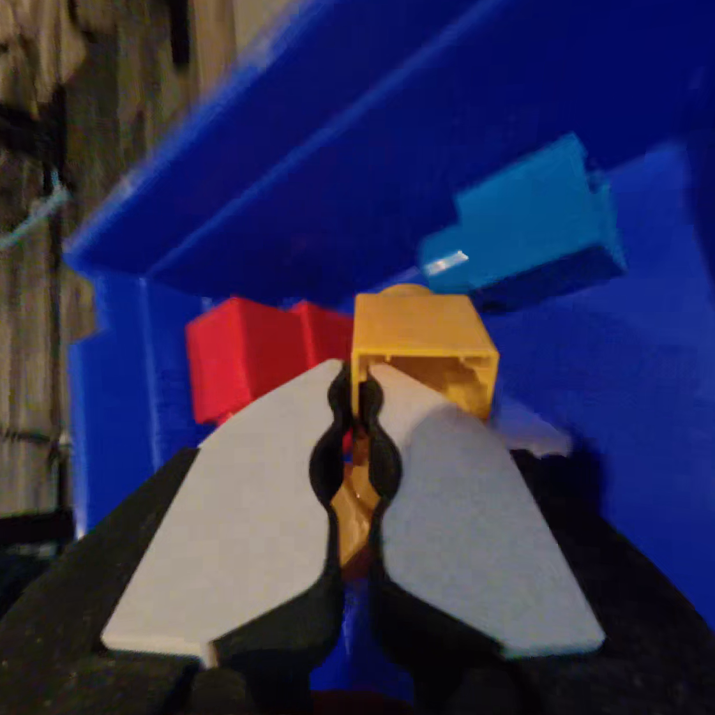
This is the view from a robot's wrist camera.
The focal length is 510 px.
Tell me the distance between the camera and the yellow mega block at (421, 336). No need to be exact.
Looks like 125 millimeters.
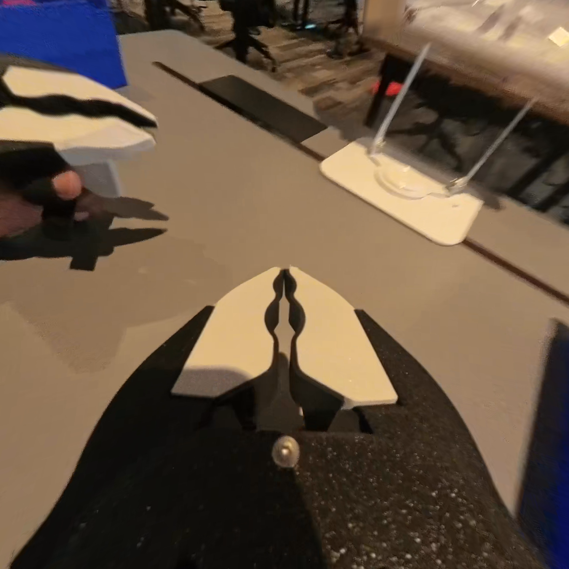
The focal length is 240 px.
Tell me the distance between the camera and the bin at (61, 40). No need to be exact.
Looks like 324 millimeters.
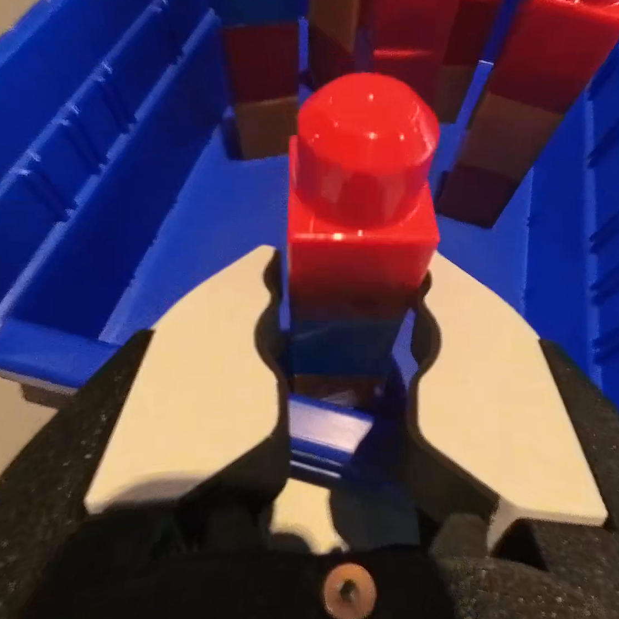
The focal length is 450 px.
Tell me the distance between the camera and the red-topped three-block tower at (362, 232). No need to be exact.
Looks like 90 millimeters.
